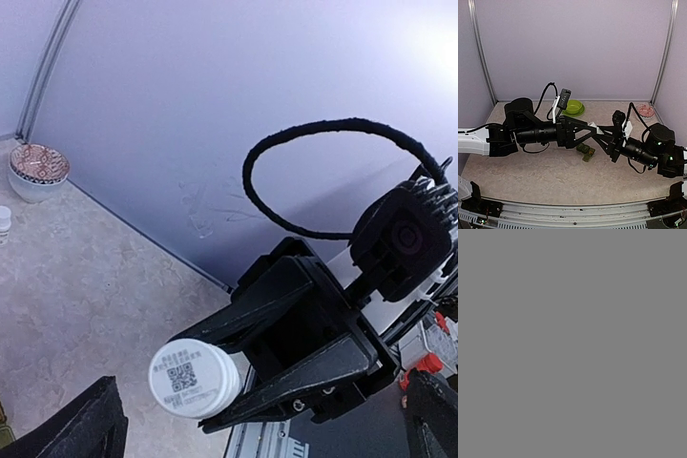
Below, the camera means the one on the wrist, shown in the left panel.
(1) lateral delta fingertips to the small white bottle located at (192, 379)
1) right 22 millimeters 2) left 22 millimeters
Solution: 2
